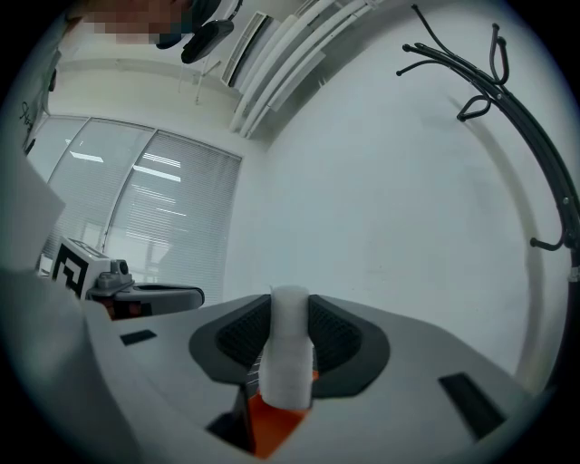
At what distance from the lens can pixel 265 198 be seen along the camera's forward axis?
134.9cm

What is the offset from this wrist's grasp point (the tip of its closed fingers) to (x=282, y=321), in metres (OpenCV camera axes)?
(-0.001, 0.023, -0.006)

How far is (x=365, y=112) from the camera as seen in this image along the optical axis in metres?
0.542

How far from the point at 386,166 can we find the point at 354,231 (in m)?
0.293

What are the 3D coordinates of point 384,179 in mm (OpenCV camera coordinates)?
(359, -191, 449)

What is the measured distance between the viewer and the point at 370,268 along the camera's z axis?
44.3 centimetres

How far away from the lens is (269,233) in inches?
44.22

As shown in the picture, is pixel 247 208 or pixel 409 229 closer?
pixel 409 229

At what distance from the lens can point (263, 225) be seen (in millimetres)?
1260

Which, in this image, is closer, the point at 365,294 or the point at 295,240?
the point at 365,294

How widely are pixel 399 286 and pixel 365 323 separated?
43.8cm

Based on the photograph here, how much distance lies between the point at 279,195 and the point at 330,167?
0.526 metres

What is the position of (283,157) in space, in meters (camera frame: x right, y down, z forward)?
(-0.079, -0.704, 1.238)

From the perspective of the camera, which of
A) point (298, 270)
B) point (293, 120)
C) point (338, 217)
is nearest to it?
point (338, 217)

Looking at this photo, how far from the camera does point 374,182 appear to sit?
48.2 centimetres

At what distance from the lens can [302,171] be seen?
91.7 centimetres

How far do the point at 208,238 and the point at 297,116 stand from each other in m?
1.518

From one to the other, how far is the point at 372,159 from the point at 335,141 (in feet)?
0.978

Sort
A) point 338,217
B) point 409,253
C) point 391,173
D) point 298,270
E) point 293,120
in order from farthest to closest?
point 293,120, point 298,270, point 338,217, point 391,173, point 409,253

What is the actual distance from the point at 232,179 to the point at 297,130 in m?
0.868

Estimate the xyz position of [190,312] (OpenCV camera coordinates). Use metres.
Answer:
(-0.059, 0.049, 0.063)

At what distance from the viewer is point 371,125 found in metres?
0.513

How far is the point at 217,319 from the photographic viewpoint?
0.203 ft

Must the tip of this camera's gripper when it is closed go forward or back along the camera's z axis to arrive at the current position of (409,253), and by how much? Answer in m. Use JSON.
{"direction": "forward", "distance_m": 0.239}

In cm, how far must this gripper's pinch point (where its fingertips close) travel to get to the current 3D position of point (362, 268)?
46.2

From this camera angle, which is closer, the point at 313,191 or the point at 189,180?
the point at 313,191

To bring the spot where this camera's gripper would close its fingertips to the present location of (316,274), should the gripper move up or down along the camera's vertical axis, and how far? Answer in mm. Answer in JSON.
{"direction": "down", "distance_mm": 165}
